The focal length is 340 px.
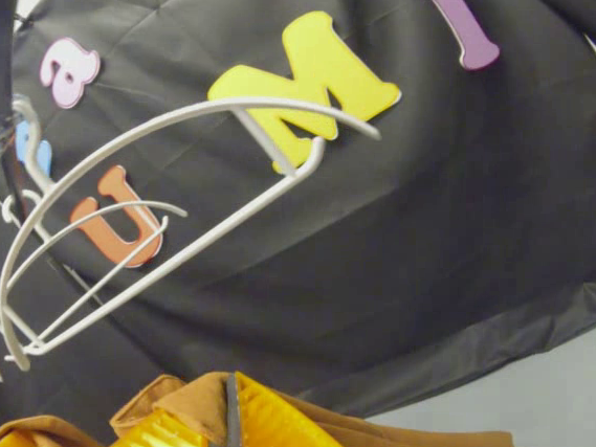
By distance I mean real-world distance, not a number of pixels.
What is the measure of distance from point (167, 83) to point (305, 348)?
89.7 cm

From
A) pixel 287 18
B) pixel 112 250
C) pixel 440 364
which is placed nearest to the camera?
pixel 287 18

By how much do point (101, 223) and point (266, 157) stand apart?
1.579 feet

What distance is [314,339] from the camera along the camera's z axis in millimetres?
931

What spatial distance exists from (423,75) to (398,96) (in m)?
0.087

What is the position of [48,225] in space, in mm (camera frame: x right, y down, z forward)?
(-717, -4, 782)

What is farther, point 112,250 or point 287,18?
point 112,250

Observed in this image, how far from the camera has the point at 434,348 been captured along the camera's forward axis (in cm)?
100.5

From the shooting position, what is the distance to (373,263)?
82.4 cm

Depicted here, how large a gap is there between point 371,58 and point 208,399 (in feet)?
2.419

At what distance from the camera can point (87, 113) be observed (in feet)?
2.304

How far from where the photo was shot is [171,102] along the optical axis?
2.263ft

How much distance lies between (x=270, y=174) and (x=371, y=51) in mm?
390

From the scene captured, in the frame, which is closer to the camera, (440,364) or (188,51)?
(188,51)

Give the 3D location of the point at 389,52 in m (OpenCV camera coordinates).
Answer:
(0.220, -0.412, 0.624)

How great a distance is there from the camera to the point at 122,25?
62.3 cm

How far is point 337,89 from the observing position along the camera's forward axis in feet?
2.160

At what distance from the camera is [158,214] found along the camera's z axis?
0.776 meters

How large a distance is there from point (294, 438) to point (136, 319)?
3.315 ft

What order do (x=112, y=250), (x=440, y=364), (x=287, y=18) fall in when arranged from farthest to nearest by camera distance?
(x=440, y=364) > (x=112, y=250) > (x=287, y=18)

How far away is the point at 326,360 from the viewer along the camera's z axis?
3.185 feet

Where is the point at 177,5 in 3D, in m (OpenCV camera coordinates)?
(-0.241, -0.603, 0.608)

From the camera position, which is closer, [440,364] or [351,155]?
[351,155]
